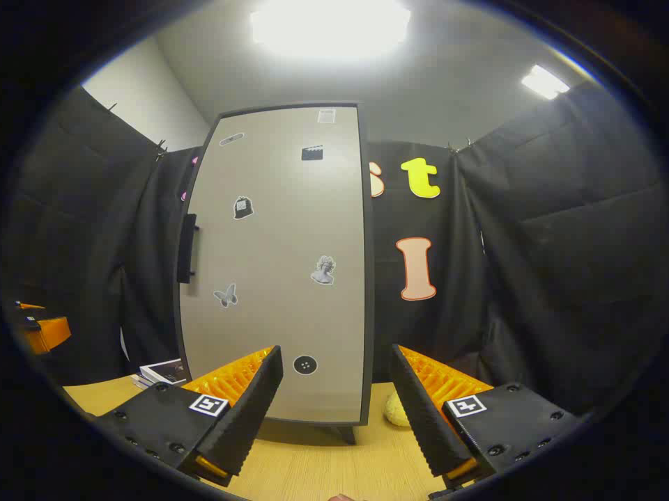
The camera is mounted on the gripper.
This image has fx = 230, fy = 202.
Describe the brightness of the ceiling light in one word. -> overexposed
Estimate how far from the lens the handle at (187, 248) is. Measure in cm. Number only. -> 35.1
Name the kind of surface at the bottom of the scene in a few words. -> light wooden tabletop
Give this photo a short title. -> Gripper facing a stickered door
